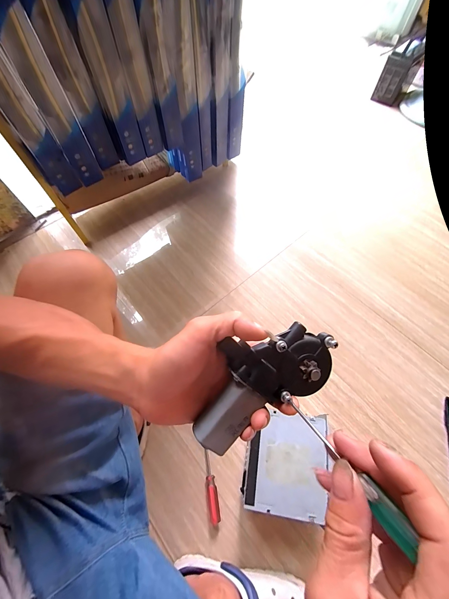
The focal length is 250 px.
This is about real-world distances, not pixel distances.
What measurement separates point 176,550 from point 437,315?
88.2 centimetres

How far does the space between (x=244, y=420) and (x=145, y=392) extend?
8.9 cm

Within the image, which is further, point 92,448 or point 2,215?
point 2,215

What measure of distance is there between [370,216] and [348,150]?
0.42 meters

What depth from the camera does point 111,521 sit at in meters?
0.35

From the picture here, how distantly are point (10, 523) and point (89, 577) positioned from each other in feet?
0.38

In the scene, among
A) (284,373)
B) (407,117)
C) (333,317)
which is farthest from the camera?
(407,117)

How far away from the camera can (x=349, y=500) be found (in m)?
0.14

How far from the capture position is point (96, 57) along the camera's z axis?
18.99 inches

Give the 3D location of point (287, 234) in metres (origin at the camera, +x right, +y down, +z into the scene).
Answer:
(0.345, -0.357, 1.356)

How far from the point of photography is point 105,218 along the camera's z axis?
3.244 ft

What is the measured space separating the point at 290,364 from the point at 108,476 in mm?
324

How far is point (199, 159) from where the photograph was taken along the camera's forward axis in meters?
0.79

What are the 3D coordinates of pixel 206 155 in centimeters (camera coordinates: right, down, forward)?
(-6.1, -48.4, 83.6)

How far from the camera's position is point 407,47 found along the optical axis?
1.09 meters

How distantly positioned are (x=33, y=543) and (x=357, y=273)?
0.91m

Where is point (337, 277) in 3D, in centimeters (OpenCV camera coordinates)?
(36.3, -7.2, 79.7)

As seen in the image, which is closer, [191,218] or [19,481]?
[19,481]

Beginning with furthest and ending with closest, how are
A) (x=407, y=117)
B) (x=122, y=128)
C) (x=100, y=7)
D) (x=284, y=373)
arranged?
(x=407, y=117) > (x=122, y=128) > (x=100, y=7) > (x=284, y=373)

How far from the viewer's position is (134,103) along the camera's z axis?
0.57m

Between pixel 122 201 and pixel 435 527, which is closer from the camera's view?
pixel 435 527

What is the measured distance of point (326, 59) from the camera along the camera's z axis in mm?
1154

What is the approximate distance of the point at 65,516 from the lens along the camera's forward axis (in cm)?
31.8
